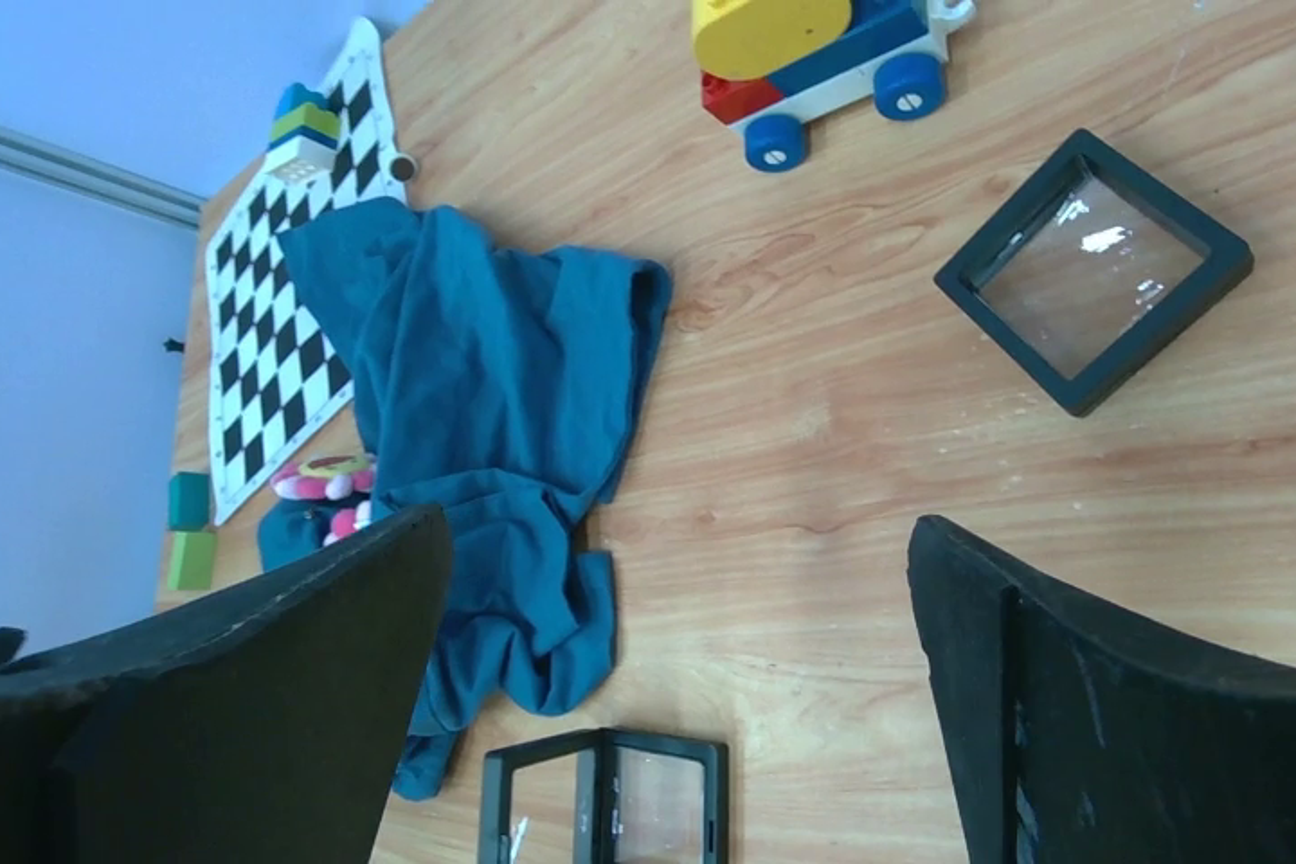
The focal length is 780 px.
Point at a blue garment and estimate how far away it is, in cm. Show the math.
Position in the image: (494, 341)
Endpoints: (466, 219), (569, 710)
Span in the image = √((569 - 466)² + (710 - 219)²) = 502 px
Physical span ≈ 27.8 cm
Depth = focal length · physical span / span in the image = 780 · 27.8 / 502 = 43.2 cm
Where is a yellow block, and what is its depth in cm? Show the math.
Position in the image: (755, 35)
Endpoints: (693, 40), (832, 40)
Span in the image = 832 - 693 = 139 px
Physical span ≈ 5.2 cm
Depth = focal length · physical span / span in the image = 780 · 5.2 / 139 = 29.2 cm
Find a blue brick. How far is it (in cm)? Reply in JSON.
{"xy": [801, 72], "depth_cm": 30.9}
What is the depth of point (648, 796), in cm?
34.4
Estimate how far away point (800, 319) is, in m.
0.338
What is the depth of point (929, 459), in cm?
29.1
